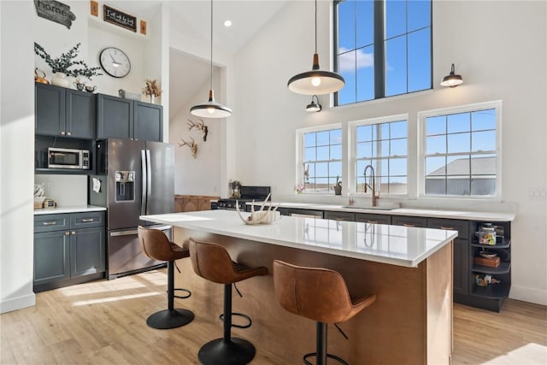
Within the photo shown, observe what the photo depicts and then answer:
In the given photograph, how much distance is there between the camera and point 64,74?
4012 millimetres

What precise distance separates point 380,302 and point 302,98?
4.07 m

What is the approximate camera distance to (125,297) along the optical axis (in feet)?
11.2

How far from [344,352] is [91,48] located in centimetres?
523

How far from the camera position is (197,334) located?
101 inches

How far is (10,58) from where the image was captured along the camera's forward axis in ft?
10.1

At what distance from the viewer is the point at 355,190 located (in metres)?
4.76

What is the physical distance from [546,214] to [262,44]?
5.00 m

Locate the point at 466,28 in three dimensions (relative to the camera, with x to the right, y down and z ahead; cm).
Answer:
(229, -183, 366)

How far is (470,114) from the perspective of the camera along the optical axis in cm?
374

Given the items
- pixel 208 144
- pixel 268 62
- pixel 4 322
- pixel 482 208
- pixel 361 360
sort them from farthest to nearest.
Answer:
pixel 208 144 > pixel 268 62 > pixel 482 208 > pixel 4 322 > pixel 361 360

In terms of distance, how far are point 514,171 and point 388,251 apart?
2.80 m

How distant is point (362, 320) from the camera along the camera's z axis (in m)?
1.84

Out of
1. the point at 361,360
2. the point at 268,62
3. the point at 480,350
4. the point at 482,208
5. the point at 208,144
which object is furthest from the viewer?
the point at 208,144

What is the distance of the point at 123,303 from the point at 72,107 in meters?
2.54

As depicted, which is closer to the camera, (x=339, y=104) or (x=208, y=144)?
(x=339, y=104)

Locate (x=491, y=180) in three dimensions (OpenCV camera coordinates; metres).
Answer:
(2.54, -0.02, 3.59)

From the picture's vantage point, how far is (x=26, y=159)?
10.4 feet

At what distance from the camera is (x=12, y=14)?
3078mm

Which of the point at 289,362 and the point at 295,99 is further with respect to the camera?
the point at 295,99

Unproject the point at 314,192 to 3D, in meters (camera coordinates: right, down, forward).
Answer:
(0.71, 0.17, 5.25)

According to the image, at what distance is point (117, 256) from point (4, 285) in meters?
1.22

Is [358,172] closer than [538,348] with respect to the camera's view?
No
